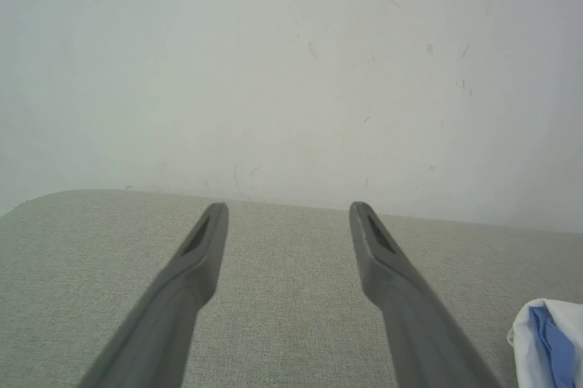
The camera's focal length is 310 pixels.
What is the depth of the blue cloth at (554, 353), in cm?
18.8
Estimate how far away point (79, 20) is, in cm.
48.5
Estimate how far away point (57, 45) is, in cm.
50.1
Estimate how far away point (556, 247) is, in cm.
44.1
